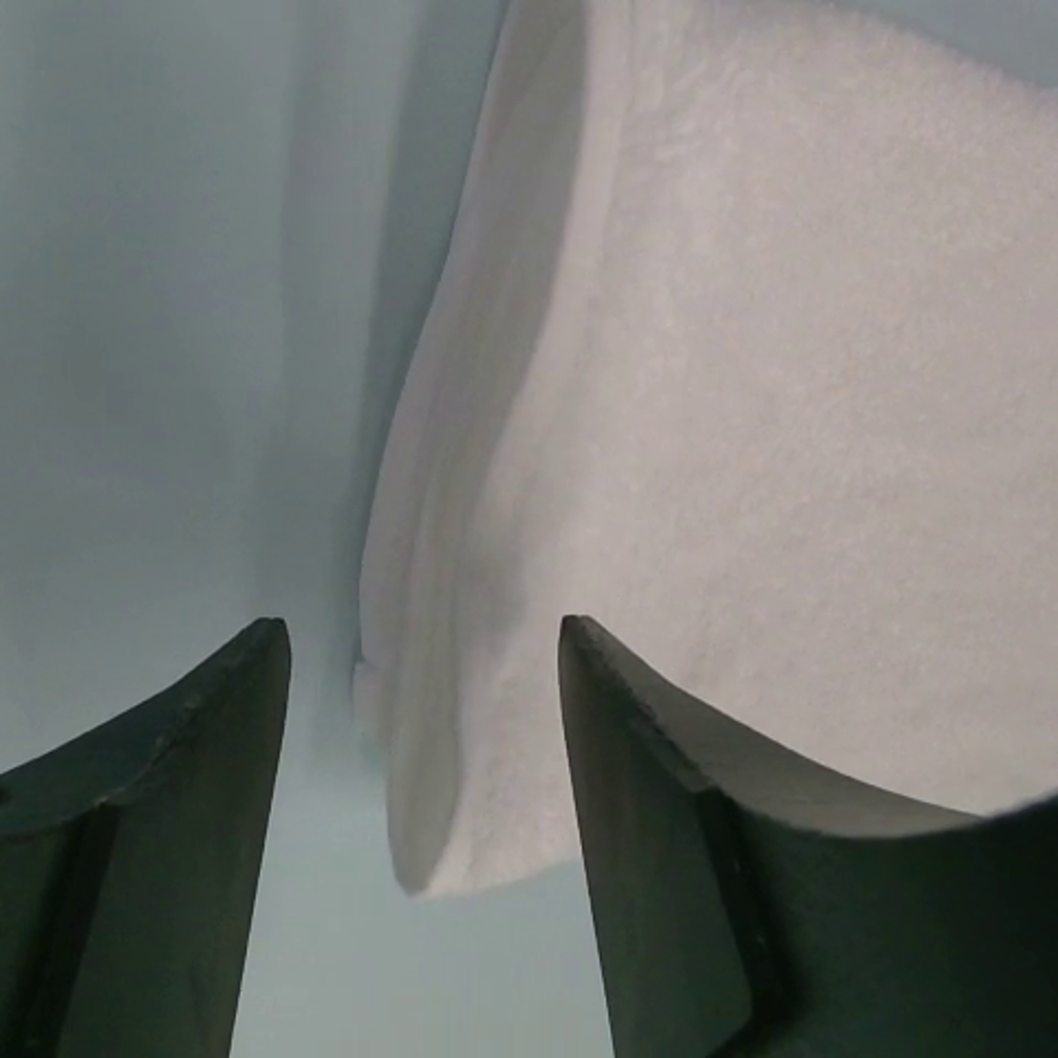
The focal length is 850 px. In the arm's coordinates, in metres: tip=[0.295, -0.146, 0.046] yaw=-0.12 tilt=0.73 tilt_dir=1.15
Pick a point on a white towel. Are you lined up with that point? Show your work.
White towel: at (768, 386)
Where the gripper would land, going straight down: (378, 588)
Error right in the picture ≈ 0.081 m
Error up in the picture ≈ 0.041 m
Picture right, in the arm's axes = (cos(yaw), sin(yaw)) = (cos(-0.12), sin(-0.12)) = (0.993, -0.120)
Picture up, in the arm's axes = (-sin(yaw), cos(yaw)) = (0.120, 0.993)
Move = error right × picture right + error up × picture up = 0.081 × (0.993, -0.120) + 0.041 × (0.120, 0.993) = (0.085, 0.031) m
Goal = tip + move = (0.295, -0.146) + (0.085, 0.031) = (0.380, -0.115) m
Length of the move = √(0.085² + 0.031²) = 0.090 m
Lined up (within 0.02 m)? 0.090 ≥ 0.02, so no
